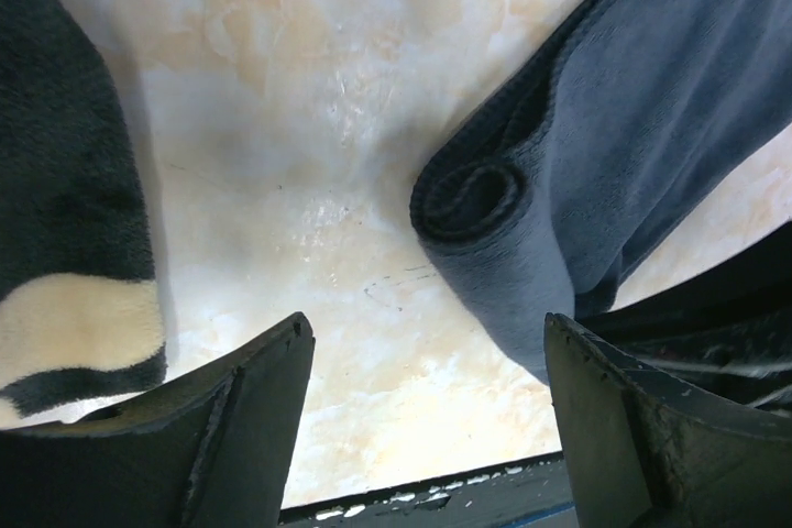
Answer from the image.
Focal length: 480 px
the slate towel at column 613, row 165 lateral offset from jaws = Right: 8.5 centimeters
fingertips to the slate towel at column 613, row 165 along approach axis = 9.4 centimeters
